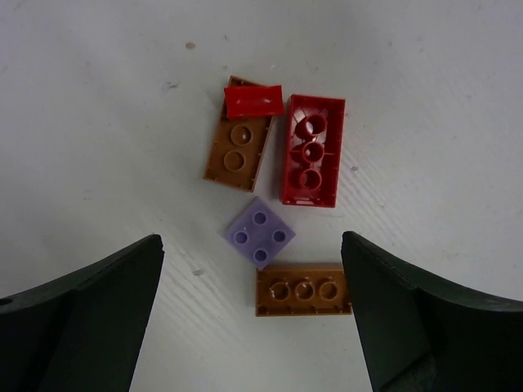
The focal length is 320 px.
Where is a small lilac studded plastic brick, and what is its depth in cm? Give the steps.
Position in the image: (258, 233)
Endpoints: (239, 216), (278, 252)
Size in pixels = √((278 − 239)² + (252 − 216)²) = 53 px
Real size ≈ 3.2 cm
Distance = focal length × real size ÷ size in pixels = 320 × 3.2 ÷ 53 = 19.3 cm
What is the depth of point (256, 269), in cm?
21.5
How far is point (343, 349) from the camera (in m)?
0.227
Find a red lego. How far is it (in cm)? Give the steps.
Position in the image: (315, 126)
Endpoints: (307, 205), (317, 97)
Size in pixels = √((317 − 307)² + (205 − 97)²) = 108 px
Real size ≈ 6.4 cm
Distance = focal length × real size ÷ size in pixels = 320 × 6.4 ÷ 108 = 19.0 cm
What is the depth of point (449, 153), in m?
0.217
